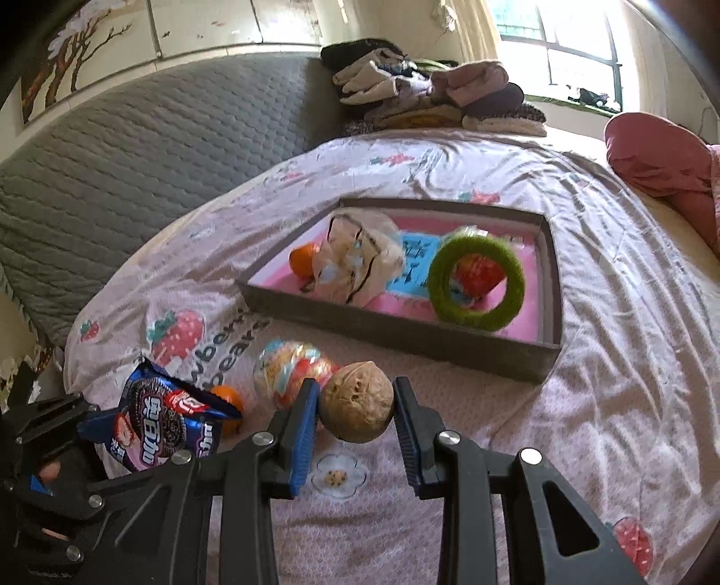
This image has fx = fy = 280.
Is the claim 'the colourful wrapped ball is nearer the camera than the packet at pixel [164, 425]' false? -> yes
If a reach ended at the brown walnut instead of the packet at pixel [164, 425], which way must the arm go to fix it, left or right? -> left
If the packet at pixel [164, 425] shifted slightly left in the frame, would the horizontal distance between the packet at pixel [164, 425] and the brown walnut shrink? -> no
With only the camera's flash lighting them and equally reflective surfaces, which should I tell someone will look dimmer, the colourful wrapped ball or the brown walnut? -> the colourful wrapped ball
